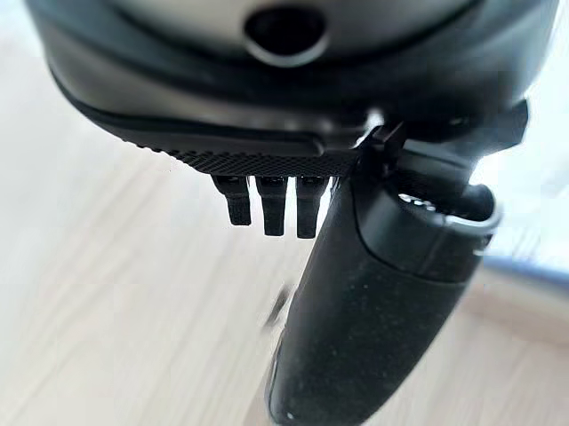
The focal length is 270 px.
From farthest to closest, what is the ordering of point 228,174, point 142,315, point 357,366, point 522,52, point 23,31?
1. point 142,315
2. point 23,31
3. point 228,174
4. point 357,366
5. point 522,52

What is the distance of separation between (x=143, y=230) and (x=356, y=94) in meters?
0.242

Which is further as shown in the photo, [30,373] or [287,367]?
[30,373]

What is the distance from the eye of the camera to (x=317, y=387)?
78 mm

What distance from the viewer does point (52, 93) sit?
0.613ft

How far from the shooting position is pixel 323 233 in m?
0.071

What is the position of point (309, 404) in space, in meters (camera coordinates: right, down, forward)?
(0.004, 0.054, 0.081)

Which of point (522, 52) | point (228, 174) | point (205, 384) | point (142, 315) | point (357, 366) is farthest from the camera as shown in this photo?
point (205, 384)

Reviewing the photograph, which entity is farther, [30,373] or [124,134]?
[30,373]

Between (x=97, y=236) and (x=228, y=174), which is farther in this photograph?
(x=97, y=236)

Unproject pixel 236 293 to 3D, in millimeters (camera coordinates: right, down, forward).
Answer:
(-72, 81, 316)

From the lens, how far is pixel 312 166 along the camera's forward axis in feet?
0.269

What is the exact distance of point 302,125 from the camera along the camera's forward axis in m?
0.055

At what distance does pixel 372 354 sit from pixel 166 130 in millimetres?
71

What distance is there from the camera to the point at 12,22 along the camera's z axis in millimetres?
168

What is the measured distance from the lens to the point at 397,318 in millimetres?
62

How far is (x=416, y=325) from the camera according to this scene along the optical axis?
0.062m

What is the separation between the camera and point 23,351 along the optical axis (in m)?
0.200

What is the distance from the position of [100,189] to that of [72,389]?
168 mm

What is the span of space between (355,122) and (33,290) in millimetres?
260

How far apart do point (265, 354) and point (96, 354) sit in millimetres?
193

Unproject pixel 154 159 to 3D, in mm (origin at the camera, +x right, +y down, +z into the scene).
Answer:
(-124, -55, 235)

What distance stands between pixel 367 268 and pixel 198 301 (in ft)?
0.872
